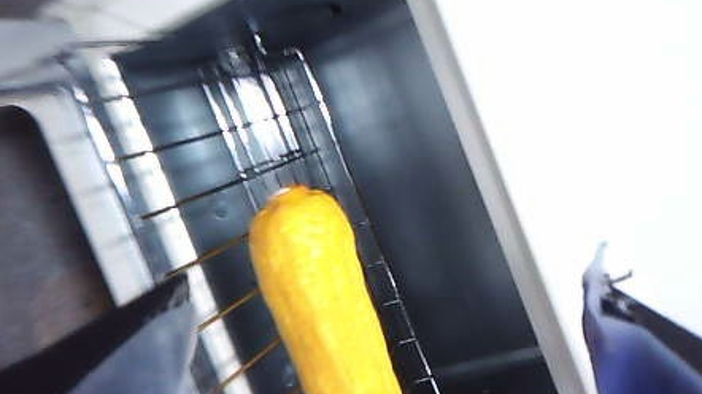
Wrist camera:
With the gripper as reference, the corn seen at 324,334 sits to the left.
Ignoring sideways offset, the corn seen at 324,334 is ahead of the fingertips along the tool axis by 131 millimeters.
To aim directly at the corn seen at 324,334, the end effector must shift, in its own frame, down.
